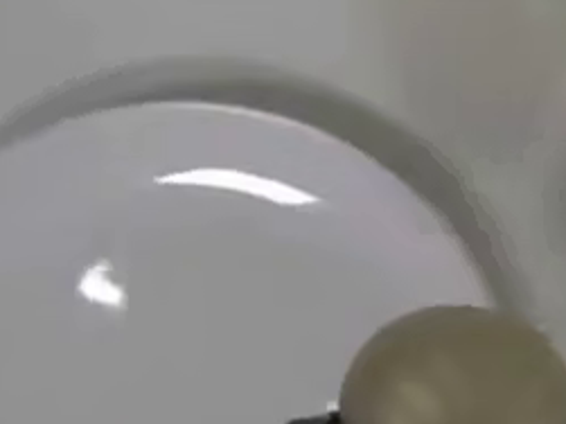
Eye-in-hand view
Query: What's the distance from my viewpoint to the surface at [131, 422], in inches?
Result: 15.8 inches
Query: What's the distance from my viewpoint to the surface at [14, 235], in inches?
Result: 15.5 inches
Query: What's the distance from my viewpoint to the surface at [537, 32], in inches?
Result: 15.2 inches
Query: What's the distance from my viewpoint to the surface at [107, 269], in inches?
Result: 15.6 inches
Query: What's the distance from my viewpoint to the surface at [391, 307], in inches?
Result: 15.5 inches
